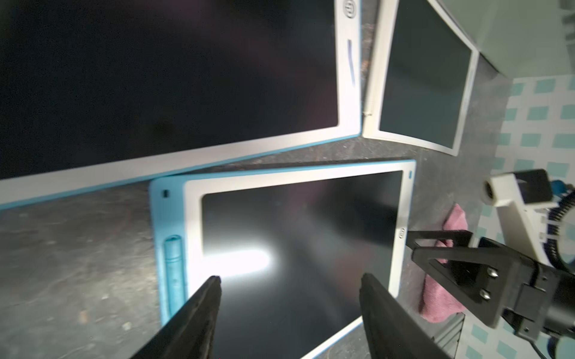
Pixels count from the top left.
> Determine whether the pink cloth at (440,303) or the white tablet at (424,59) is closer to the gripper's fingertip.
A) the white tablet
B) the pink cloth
A
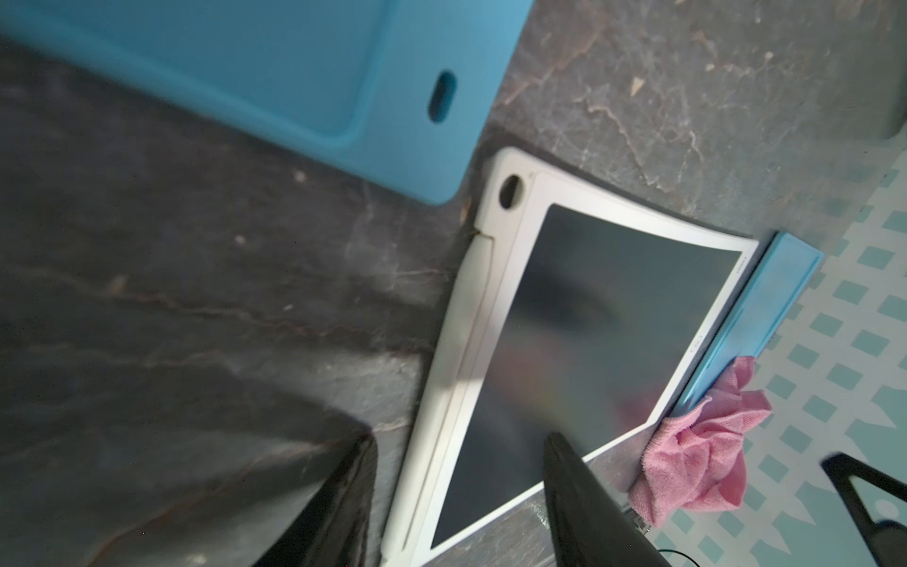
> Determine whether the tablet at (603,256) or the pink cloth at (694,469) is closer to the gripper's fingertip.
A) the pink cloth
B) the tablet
B
